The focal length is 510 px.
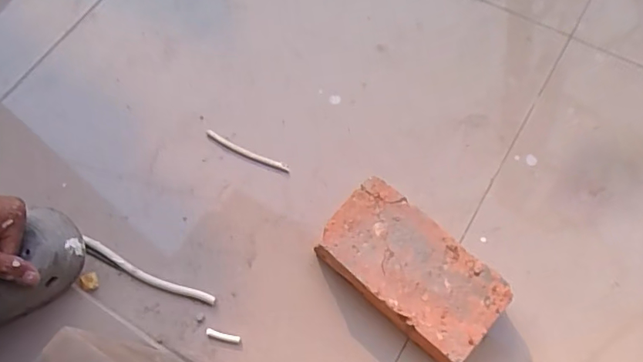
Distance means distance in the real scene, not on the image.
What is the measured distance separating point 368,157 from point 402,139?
0.05 m

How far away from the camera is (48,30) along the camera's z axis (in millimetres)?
684

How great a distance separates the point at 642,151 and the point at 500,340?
31.2 cm

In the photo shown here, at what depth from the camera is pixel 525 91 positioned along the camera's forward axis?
2.220 ft

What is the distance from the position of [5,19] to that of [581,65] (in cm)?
77.9

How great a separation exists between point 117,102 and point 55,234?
0.655 ft

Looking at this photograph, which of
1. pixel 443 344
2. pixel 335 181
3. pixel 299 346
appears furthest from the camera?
pixel 335 181

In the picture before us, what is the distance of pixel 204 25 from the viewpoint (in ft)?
2.28

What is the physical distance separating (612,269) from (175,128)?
0.53m

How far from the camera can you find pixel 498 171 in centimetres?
62.3

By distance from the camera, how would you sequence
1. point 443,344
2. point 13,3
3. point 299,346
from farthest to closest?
point 13,3 > point 299,346 > point 443,344

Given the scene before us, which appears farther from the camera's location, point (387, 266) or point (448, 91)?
point (448, 91)

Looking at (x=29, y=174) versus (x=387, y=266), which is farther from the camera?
(x=29, y=174)

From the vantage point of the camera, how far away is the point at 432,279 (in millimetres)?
513

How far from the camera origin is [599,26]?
0.73 metres

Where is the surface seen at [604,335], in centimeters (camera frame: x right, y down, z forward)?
(29.9, 16.3, 54.3)

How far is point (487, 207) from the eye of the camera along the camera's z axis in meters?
0.60

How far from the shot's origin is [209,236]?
58.1 centimetres

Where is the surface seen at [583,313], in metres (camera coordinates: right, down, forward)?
(0.282, 0.143, 0.555)

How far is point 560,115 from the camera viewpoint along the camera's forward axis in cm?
66.6

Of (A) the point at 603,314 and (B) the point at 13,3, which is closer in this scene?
(A) the point at 603,314

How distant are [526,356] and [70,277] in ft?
1.56

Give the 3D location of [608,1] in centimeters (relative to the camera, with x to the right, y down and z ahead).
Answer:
(42.7, -26.7, 76.6)
